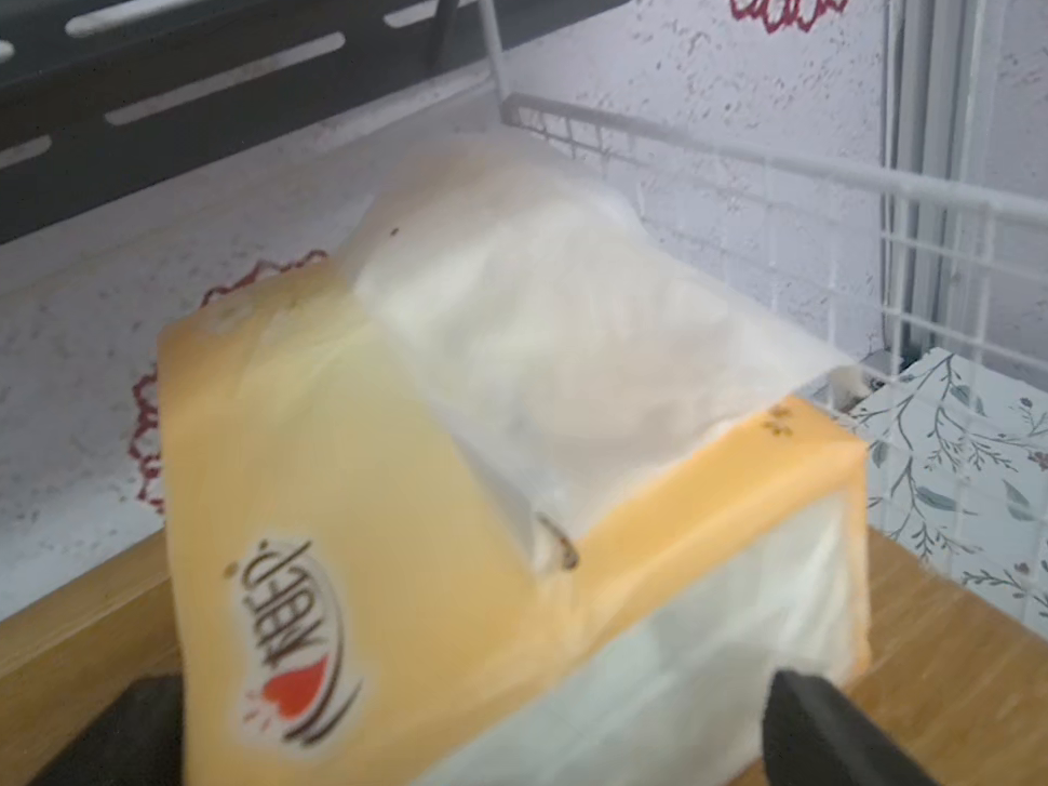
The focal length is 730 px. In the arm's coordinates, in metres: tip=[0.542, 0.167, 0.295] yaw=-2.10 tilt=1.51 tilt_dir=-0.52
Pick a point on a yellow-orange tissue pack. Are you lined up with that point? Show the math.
Yellow-orange tissue pack: at (347, 481)
Spot straight below the gripper: (481, 722)
Error right in the image ~ -0.018 m
Error up in the image ~ 0.030 m
Image right, in the arm's axes = (cos(yaw), sin(yaw)) = (cos(-2.10), sin(-2.10)) = (-0.505, -0.863)
Image up, in the arm's axes = (-sin(yaw), cos(yaw)) = (0.863, -0.505)
Move = error right * image right + error up * image up = -0.018 * (-0.505, -0.863) + 0.030 * (0.863, -0.505) = (0.035, 0.000) m
New position = tip + move = (0.542, 0.167) + (0.035, 0.000) = (0.577, 0.167) m
Distance to move = sqrt(0.035**2 + 0.000**2) = 0.035 m
Lined up (within 0.02 m)? 0.035 >= 0.02, so no
